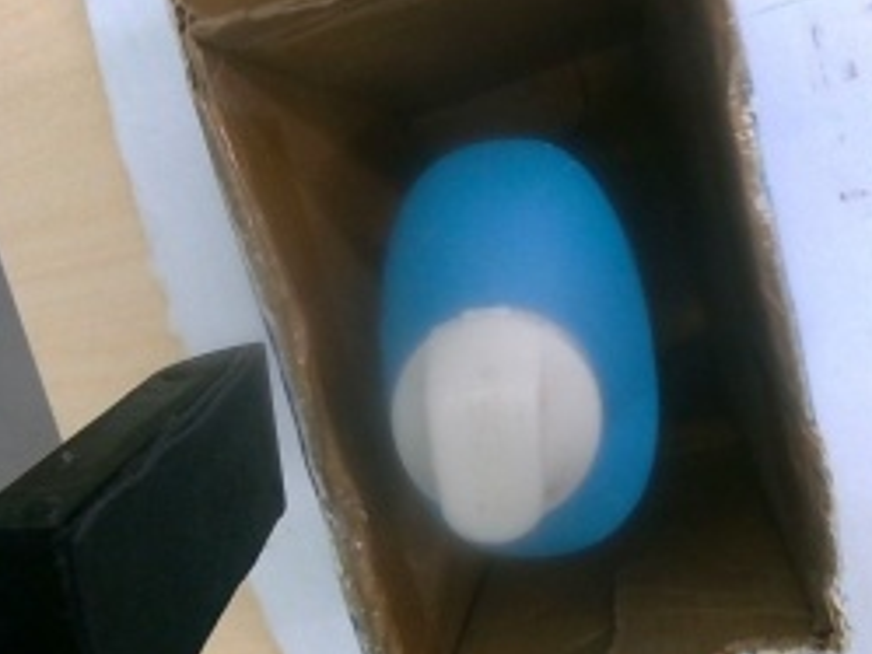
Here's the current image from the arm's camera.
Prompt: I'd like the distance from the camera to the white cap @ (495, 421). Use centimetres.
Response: Maybe 10.7 centimetres.

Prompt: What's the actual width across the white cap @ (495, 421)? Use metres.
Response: Maybe 0.031 metres.

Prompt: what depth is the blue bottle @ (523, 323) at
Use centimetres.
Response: Maybe 11.7 centimetres.

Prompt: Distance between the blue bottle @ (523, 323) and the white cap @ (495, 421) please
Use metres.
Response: 0.017 metres or so.

